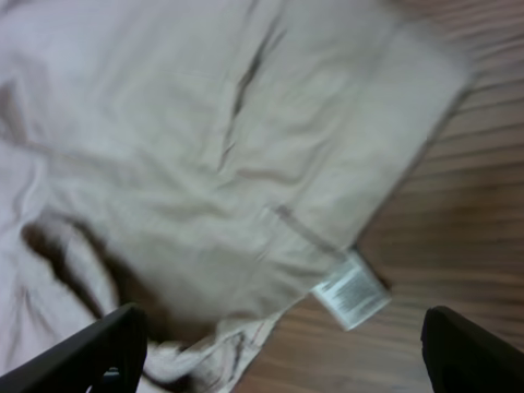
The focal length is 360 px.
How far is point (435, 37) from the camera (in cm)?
17.9
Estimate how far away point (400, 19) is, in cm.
18.5
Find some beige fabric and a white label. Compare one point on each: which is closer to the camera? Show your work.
Beige fabric: pixel (189, 134), depth ≈ 24.8 cm
White label: pixel (354, 295), depth ≈ 21.4 cm
Depths: 21.4 < 24.8
Closer: white label
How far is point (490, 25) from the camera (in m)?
0.17
